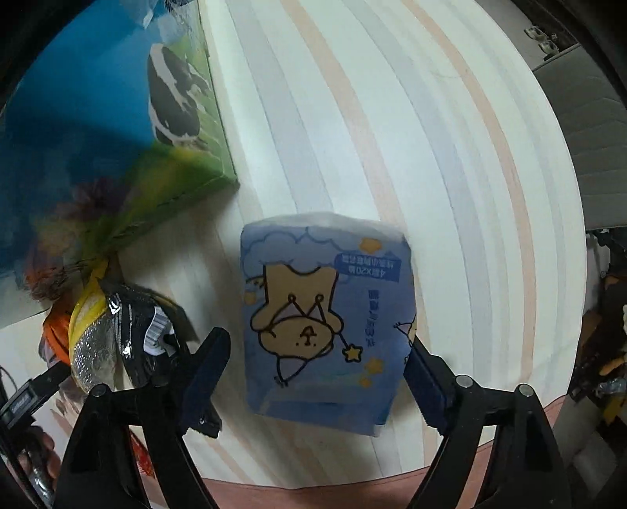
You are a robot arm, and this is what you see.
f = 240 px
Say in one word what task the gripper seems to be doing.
Grasping

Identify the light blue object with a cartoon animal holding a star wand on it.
It is a soft packet, likely of tissues or wipes.

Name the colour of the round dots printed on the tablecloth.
It has stripes, not dots.

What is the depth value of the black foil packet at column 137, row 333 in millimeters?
114mm.

